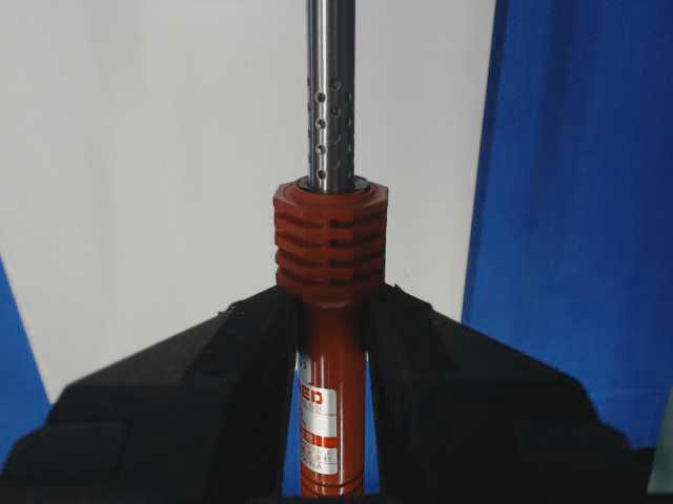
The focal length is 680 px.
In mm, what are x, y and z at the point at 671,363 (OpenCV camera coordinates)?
(224, 68, 451)

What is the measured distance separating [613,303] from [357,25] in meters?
0.24

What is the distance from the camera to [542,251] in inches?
14.75

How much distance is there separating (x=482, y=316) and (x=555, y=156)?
104mm

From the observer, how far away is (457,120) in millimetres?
316

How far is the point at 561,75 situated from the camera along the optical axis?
0.31m

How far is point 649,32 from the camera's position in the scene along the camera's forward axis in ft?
1.01

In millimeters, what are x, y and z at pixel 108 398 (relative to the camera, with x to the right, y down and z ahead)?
(-27, 17, 82)

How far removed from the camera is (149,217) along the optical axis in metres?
0.32

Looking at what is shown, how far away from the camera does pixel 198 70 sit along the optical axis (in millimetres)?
281

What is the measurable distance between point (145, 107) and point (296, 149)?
6.8 cm

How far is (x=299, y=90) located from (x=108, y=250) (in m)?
0.12

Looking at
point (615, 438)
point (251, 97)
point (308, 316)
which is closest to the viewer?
point (615, 438)

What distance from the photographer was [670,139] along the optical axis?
34.4 centimetres

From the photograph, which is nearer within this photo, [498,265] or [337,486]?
[337,486]

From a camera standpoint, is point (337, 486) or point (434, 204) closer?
point (337, 486)

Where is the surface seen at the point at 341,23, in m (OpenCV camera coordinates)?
(0.002, -0.045, 0.128)

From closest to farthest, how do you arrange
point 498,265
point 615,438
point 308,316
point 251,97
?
point 615,438
point 308,316
point 251,97
point 498,265

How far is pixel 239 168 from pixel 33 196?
3.58 inches

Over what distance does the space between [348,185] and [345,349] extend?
3.6cm

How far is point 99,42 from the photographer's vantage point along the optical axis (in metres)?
0.27

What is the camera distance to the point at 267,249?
339 mm

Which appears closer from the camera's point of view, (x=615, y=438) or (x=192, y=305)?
(x=615, y=438)
